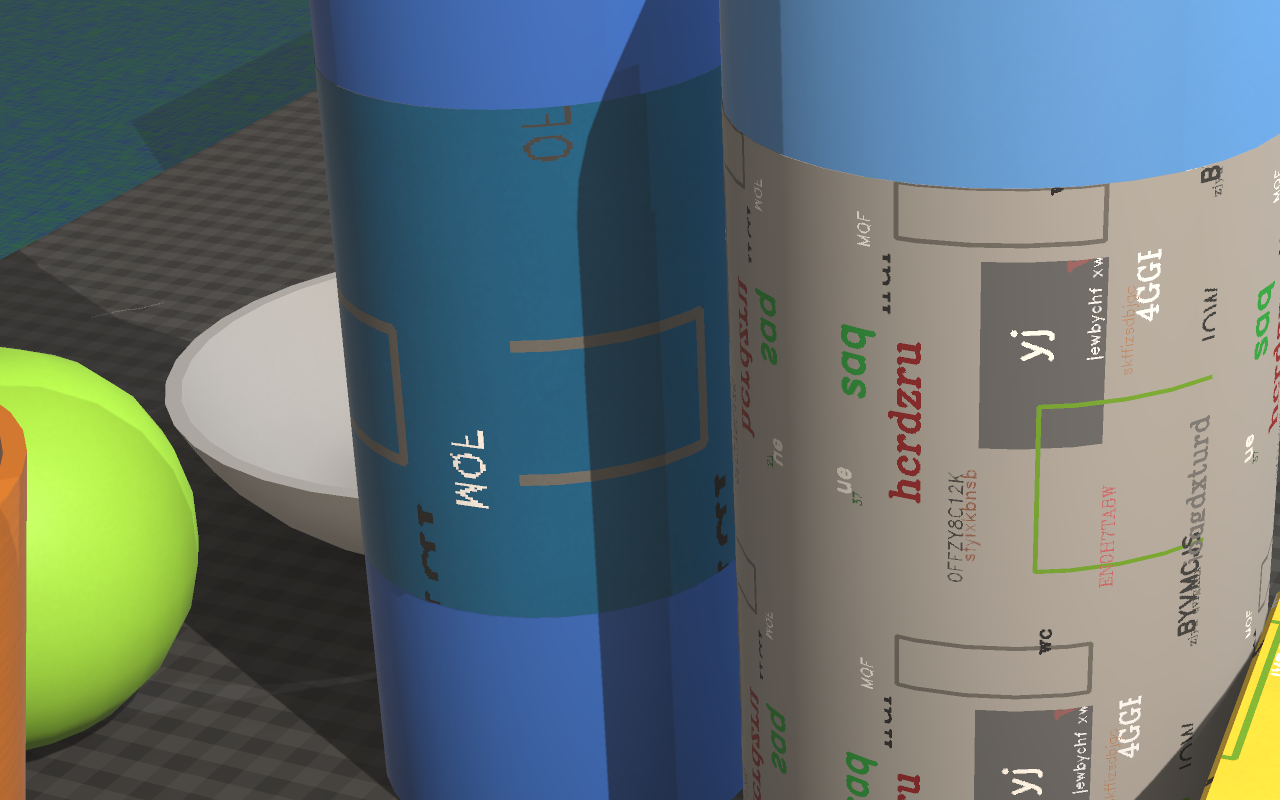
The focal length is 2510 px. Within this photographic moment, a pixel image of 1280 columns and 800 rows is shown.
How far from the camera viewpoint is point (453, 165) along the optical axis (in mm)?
329

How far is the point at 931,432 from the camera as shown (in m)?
0.29

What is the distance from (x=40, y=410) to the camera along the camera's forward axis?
15.04 inches

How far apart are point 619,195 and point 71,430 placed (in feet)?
0.34

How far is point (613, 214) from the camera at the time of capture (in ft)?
1.09

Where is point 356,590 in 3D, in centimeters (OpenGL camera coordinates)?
(-5.1, -3.4, -44.9)

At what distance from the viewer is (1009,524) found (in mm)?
293

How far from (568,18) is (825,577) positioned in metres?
0.08

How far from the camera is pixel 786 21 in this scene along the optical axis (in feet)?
0.92

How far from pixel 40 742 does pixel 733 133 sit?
0.536 feet

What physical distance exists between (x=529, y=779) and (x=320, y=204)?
295 mm

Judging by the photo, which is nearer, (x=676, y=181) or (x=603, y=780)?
(x=676, y=181)

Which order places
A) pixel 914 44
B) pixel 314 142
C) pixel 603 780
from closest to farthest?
1. pixel 914 44
2. pixel 603 780
3. pixel 314 142

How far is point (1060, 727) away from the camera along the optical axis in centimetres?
30.4

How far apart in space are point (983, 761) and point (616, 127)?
0.09 meters

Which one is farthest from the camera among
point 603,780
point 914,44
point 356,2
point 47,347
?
point 47,347

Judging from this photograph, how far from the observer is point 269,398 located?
0.49 meters

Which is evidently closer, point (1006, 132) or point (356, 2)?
point (1006, 132)

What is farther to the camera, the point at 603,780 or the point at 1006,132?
the point at 603,780

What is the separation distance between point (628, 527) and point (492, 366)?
0.03 m

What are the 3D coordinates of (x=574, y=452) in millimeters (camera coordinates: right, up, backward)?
(-9, -7, -345)

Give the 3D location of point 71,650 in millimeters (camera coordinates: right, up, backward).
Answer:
(-85, -38, -378)

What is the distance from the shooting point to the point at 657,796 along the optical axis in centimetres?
37.1
